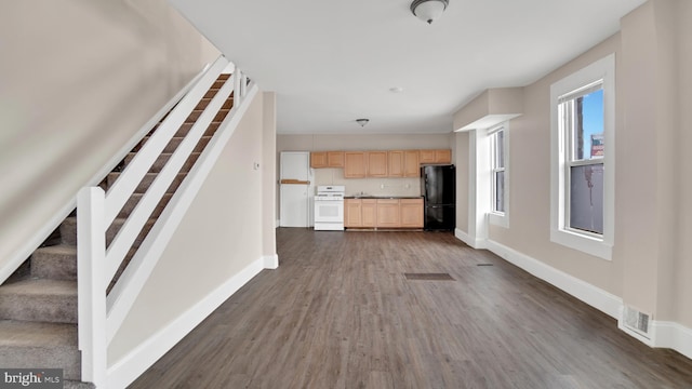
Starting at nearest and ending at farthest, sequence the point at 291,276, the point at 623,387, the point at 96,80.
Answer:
the point at 623,387 → the point at 96,80 → the point at 291,276

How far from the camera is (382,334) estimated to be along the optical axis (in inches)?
97.6

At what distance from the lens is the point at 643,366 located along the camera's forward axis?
2025 mm

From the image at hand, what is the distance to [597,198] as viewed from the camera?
3.16m

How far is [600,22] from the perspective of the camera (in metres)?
2.58

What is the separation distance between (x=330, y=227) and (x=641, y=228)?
6.51m

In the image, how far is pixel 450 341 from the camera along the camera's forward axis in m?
2.36

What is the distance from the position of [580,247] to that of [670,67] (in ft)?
5.91

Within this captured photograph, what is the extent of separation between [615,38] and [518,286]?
267 centimetres

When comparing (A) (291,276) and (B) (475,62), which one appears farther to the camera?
(A) (291,276)

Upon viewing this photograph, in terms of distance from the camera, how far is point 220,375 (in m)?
1.94

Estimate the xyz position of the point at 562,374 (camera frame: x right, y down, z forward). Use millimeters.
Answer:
(1374, 1141, 1951)

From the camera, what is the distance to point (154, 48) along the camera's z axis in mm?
3398

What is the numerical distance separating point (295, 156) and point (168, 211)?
654cm

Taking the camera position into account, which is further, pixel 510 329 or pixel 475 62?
pixel 475 62

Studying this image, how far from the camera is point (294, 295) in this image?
338 centimetres

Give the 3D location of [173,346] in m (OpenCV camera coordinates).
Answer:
(-1.28, 1.13, 2.29)

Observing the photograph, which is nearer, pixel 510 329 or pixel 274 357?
pixel 274 357

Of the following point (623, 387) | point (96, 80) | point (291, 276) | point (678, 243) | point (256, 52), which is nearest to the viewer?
point (623, 387)

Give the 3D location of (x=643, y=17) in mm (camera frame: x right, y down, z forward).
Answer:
(2239, -1329, 2314)

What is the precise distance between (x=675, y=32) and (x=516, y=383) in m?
2.69

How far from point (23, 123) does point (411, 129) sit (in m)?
7.08

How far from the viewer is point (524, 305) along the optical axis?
308 cm
